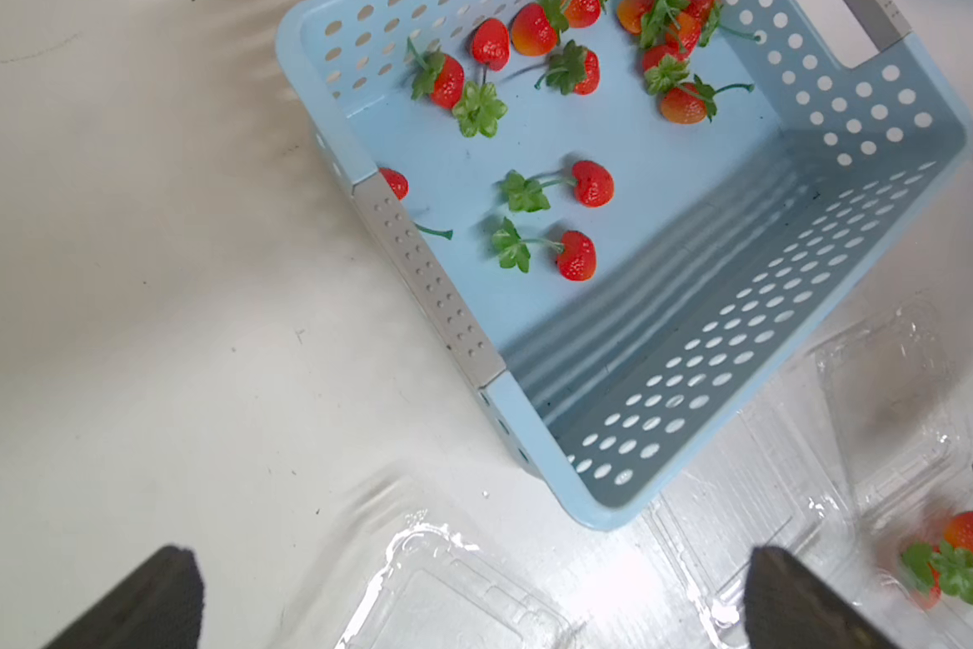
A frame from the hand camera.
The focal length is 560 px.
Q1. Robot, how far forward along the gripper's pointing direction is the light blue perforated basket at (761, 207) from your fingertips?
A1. 10.2 inches.

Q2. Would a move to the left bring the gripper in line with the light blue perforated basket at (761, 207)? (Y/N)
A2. N.

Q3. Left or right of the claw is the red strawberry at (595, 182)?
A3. Right.

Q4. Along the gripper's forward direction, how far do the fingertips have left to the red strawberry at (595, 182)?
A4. 8.8 inches.

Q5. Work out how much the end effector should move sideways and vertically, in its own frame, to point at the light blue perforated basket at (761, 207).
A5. Right by 7.0 inches and down by 1.6 inches.

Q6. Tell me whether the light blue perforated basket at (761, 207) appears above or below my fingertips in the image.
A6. Above.

